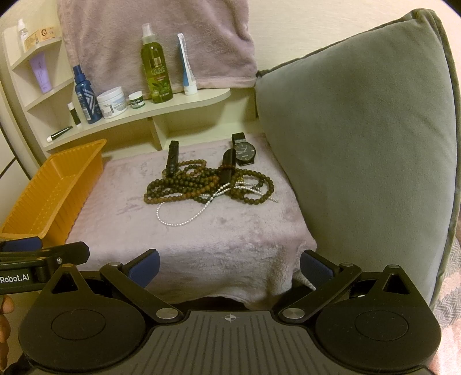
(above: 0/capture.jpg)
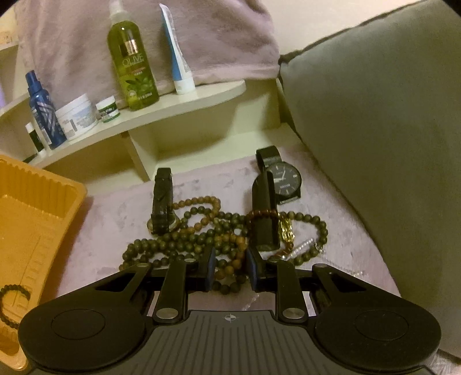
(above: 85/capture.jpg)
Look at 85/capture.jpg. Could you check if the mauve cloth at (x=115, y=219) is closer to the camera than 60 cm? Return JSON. {"answer": true}
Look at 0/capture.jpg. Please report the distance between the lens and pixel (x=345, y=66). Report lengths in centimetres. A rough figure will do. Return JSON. {"answer_cm": 21}
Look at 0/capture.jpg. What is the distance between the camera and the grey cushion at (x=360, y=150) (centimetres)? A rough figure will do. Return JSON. {"answer_cm": 22}
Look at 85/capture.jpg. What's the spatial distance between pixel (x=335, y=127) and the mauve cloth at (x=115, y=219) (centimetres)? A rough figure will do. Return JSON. {"answer_cm": 29}
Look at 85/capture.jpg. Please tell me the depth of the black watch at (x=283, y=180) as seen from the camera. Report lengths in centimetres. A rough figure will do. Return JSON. {"answer_cm": 24}
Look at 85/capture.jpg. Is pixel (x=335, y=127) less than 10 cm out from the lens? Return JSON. {"answer": false}
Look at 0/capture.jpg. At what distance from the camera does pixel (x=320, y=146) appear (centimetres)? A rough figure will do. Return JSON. {"answer_cm": 27}
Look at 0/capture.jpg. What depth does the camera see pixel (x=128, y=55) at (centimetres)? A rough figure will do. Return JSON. {"answer_cm": 38}
